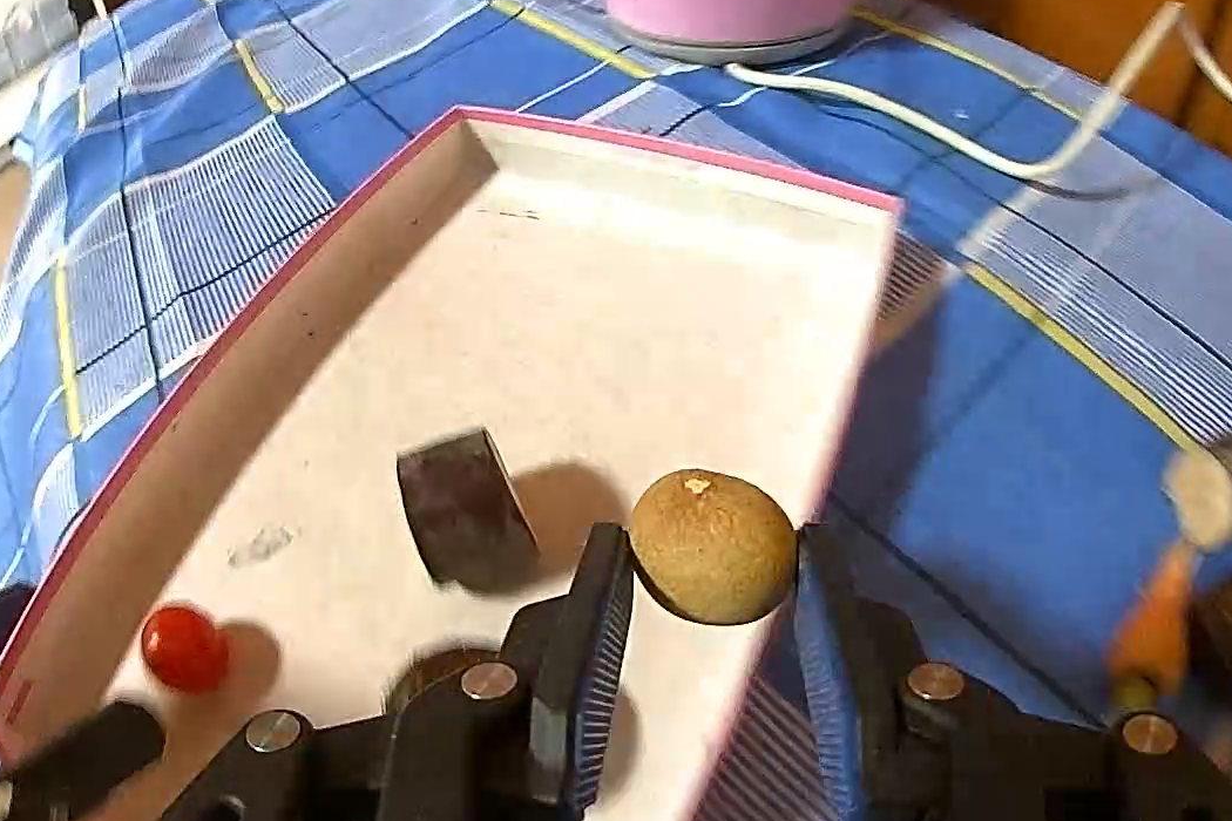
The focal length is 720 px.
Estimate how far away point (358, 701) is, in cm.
15.3
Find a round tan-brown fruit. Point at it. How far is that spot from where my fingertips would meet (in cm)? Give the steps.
Where the fingertips would meet: at (717, 549), depth: about 12.9 cm
Round tan-brown fruit: at (713, 561), depth: about 11.2 cm
Ahead = object depth - fingertip depth = 11.2 - 12.9 = -1.7 cm
Right of the fingertips: about -0.1 cm
Down from the fingertips: about -0.3 cm
Straight-line distance = sqrt(ahead^2 + right^2 + down^2) = sqrt((-1.7)^2 + (-0.1)^2 + (-0.3)^2) = 1.7 cm
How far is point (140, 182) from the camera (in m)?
0.31
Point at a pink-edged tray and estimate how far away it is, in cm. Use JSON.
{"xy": [610, 238], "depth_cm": 26.4}
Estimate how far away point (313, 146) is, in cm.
32.7
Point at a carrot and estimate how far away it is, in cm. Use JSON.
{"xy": [1153, 619], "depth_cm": 16.2}
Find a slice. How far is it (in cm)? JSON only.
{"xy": [1212, 489], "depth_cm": 18.0}
